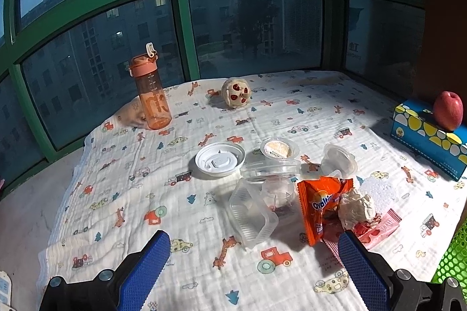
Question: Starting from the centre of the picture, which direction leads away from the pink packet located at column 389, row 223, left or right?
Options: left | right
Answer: left

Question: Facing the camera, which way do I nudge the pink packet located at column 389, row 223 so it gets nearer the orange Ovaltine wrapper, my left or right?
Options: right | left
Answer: right

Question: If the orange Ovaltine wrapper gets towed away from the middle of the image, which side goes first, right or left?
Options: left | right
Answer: right

